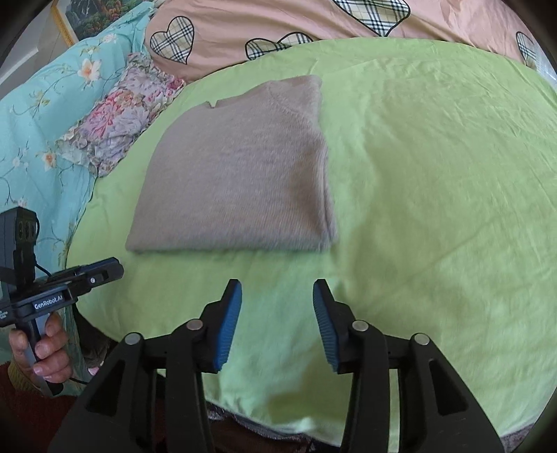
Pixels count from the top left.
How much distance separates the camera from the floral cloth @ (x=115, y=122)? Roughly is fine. 44 cm
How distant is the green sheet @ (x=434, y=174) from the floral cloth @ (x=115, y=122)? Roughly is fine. 74 cm
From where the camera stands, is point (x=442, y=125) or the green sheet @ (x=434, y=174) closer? the green sheet @ (x=434, y=174)
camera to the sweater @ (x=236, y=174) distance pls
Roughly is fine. 18 cm
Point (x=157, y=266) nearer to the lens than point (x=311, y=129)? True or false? false
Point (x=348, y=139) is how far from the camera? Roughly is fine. 23 cm
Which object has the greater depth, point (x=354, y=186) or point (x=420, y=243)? point (x=354, y=186)
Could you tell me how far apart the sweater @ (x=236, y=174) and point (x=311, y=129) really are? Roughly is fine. 8 cm
